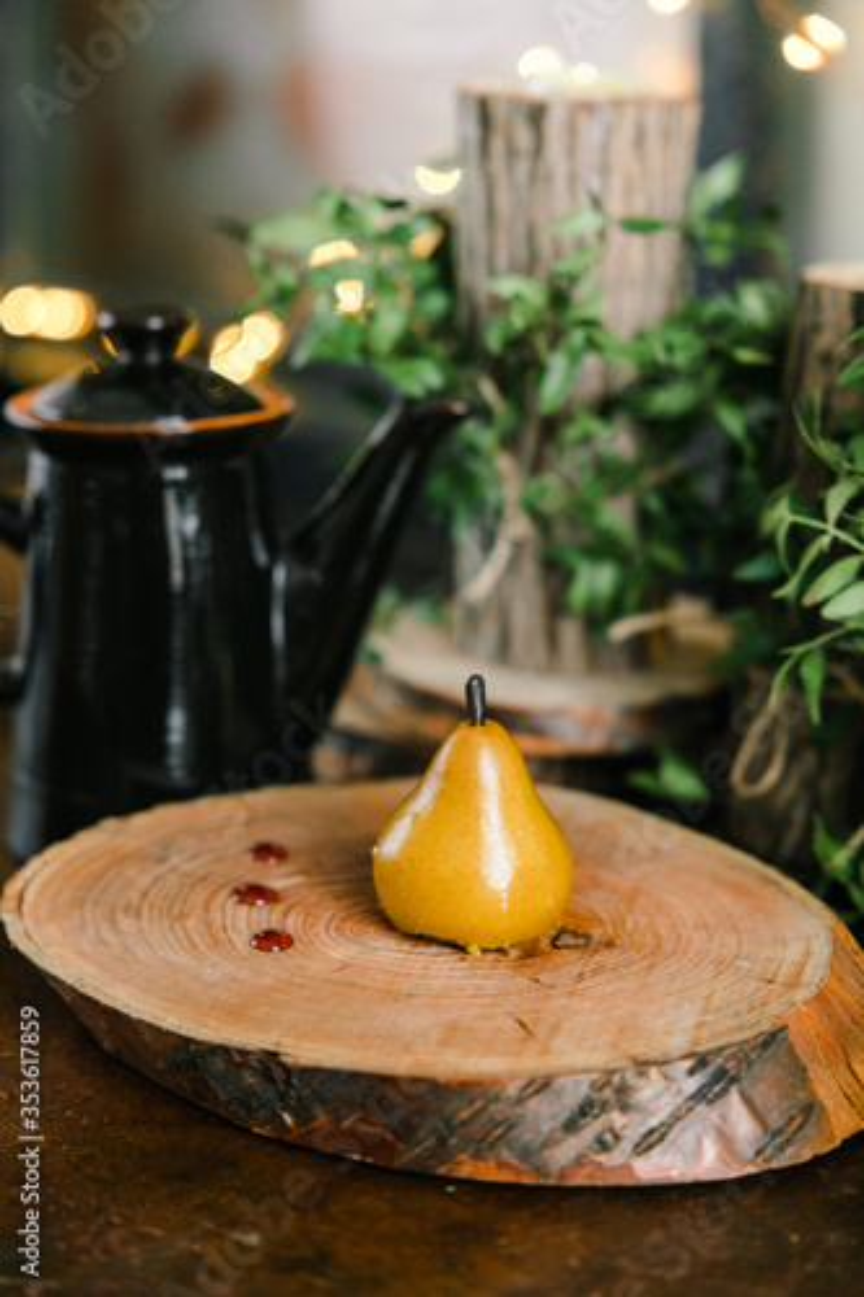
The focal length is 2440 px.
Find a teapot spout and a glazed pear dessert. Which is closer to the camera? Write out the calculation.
Teapot spout: pixel (351, 548), depth ≈ 89.0 cm
Glazed pear dessert: pixel (473, 844), depth ≈ 74.3 cm
Comparison: 74.3 < 89.0
Answer: glazed pear dessert
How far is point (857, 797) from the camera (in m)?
0.869
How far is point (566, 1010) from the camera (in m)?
0.715
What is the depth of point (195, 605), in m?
0.848
